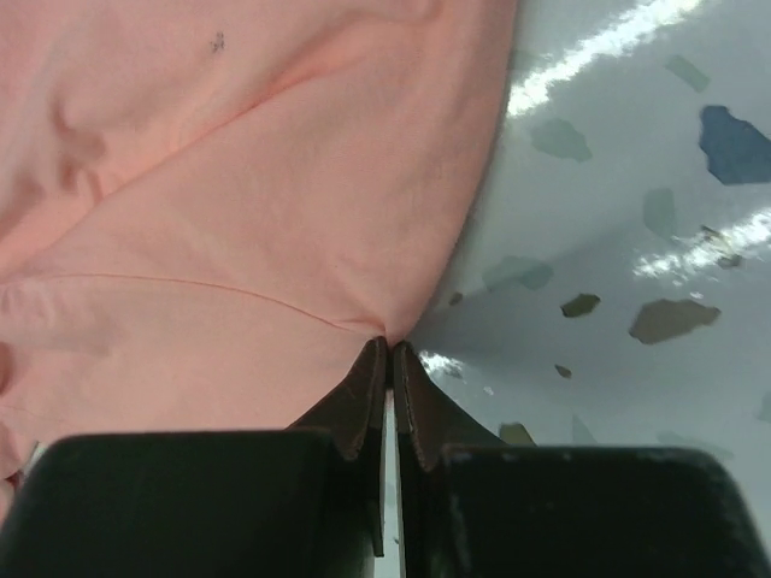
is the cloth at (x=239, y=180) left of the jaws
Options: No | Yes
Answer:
Yes
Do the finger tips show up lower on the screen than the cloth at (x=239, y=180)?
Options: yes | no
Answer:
yes
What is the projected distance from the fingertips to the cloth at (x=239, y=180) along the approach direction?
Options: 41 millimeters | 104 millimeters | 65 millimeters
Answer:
41 millimeters
